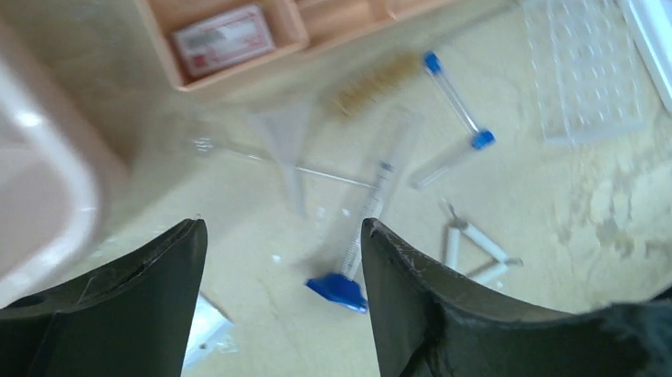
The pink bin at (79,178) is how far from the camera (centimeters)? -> 17.2 centimetres or so.
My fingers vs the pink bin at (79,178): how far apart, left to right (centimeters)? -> Looks like 9.1 centimetres to the left.
